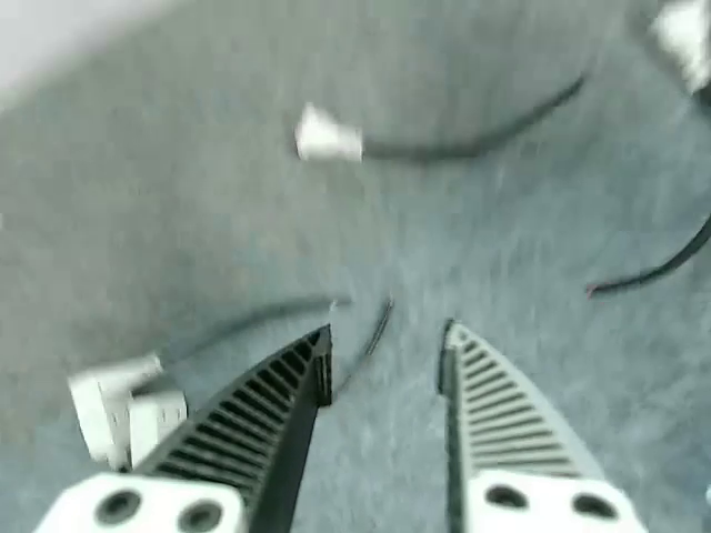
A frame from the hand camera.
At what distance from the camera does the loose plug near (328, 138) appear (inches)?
11.8 inches.
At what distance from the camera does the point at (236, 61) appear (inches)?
13.2 inches.
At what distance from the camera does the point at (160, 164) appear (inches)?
13.7 inches.
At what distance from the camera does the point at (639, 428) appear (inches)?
9.0 inches.
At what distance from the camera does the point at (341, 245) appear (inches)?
11.5 inches.
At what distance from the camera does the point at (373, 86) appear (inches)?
11.8 inches.
